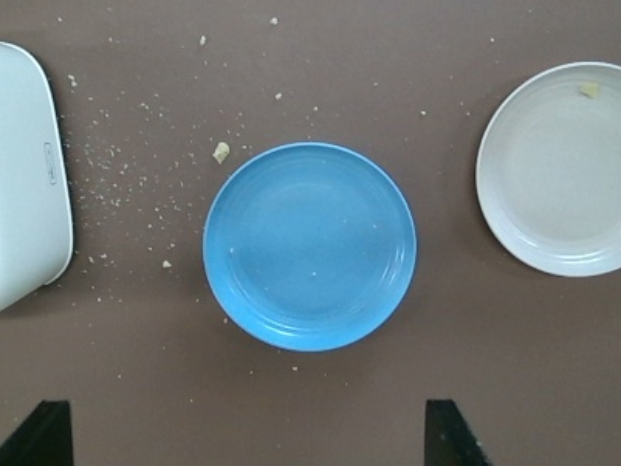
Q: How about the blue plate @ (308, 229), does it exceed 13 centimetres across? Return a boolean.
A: True
